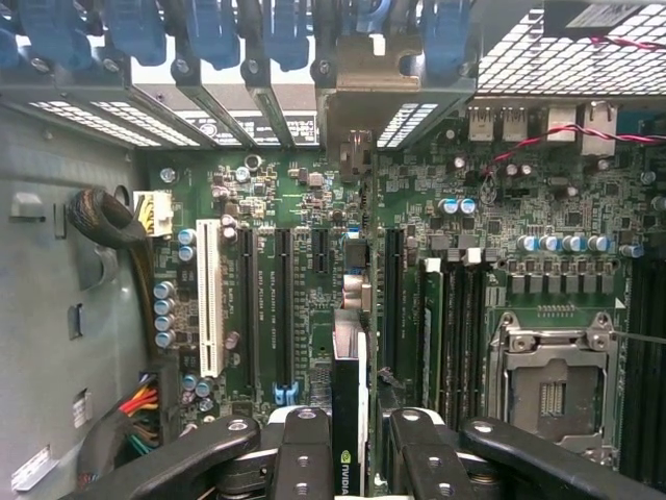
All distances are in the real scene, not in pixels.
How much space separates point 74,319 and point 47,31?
0.117 m

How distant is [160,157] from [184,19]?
0.132 m

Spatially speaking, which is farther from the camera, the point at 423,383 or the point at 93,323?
the point at 423,383

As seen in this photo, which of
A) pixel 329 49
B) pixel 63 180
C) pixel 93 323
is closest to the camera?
pixel 329 49

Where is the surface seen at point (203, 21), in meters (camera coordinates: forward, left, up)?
(0.100, 0.032, 0.057)

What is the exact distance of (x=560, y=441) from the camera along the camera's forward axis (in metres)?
0.239

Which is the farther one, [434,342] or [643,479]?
[643,479]

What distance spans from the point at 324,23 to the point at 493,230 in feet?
0.529

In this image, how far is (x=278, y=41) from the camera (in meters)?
0.105

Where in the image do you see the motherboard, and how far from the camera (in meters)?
(500, 282), 0.234 meters

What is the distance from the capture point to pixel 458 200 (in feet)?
0.748

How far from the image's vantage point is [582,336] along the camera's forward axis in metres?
0.235

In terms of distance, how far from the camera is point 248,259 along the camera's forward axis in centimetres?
22.9

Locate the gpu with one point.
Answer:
(351, 369)

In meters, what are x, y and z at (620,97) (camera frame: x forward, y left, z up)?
(0.193, -0.138, 0.075)

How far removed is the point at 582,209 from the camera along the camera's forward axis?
0.760 feet

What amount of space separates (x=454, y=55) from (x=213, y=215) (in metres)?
0.159

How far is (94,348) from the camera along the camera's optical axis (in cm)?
18.7

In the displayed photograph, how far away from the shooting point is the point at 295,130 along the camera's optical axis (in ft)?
0.651
